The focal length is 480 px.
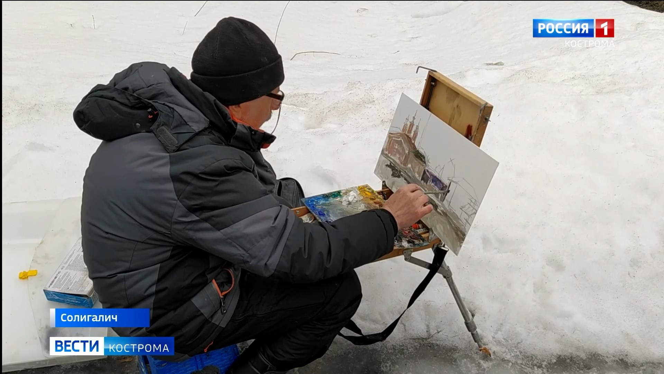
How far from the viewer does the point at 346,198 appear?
7.11 ft

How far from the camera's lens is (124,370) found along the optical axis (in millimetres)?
2217

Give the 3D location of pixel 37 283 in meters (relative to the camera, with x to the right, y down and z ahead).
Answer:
(-1.44, 0.47, 2.33)

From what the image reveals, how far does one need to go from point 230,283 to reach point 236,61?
0.78 metres

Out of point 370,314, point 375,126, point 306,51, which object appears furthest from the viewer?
point 306,51

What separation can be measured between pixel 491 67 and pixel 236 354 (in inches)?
130

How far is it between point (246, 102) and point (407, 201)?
685mm

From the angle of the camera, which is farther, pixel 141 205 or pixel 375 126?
pixel 375 126

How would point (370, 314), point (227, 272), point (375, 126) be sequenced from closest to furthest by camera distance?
point (227, 272), point (370, 314), point (375, 126)

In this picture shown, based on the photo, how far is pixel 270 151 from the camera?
354 cm

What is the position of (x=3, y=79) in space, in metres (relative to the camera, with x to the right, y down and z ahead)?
(-2.95, -0.96, 4.29)

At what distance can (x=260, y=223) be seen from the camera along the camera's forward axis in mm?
1482

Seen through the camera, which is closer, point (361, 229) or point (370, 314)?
point (361, 229)

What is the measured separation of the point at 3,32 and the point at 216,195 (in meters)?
5.47

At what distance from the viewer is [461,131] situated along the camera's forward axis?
6.02ft

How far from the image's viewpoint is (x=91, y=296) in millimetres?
2133

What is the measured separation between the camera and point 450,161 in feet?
6.10

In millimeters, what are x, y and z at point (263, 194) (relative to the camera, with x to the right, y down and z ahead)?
(-222, 25, 1551)

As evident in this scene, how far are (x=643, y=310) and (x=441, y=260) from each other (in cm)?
119

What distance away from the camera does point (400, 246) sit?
1.90 meters

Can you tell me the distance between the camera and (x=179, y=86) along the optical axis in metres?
1.57

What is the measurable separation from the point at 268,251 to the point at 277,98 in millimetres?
599
